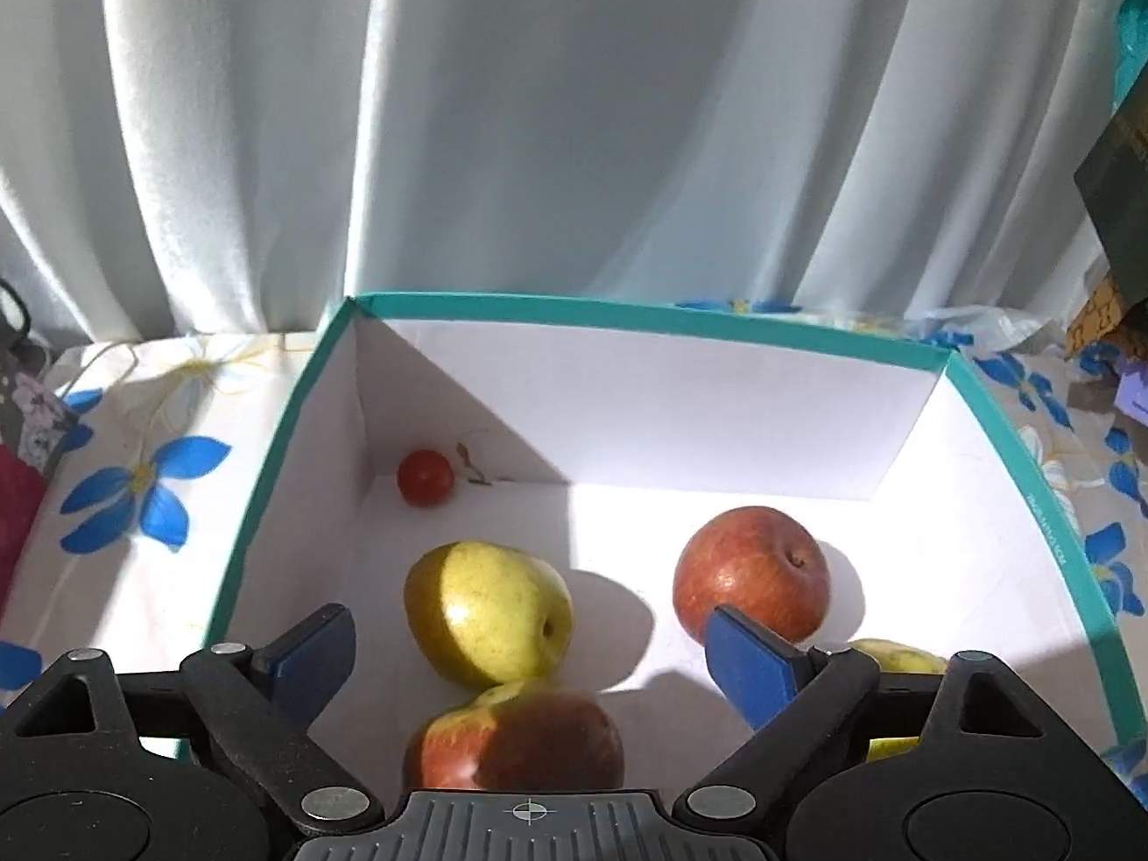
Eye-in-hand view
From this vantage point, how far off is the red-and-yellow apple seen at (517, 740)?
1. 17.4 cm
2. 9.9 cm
1. 17.4 cm
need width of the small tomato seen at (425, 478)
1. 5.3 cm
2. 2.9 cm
2. 2.9 cm
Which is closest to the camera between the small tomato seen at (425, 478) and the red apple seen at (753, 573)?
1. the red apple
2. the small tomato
1. the red apple
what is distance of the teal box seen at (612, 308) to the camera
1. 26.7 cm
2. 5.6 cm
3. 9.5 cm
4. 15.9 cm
1. 26.7 cm
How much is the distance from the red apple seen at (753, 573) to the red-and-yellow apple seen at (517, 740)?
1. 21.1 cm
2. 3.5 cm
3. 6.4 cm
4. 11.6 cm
4. 11.6 cm
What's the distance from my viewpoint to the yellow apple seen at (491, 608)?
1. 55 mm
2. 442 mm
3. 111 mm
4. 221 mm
4. 221 mm
